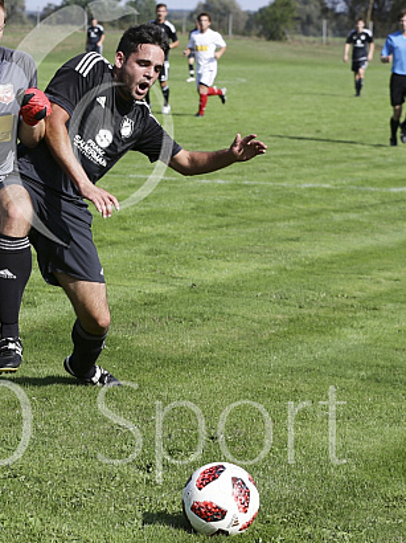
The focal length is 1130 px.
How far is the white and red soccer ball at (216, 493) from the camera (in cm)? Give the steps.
Opposite edges: (181, 498), (259, 498)
Physical size ≈ 31.3 cm
Size in the image = 259 − 181 = 78 px
Distance from the camera = focal length × physical size / size in the image = 1130 × 31.3 / 78 = 453.4 cm
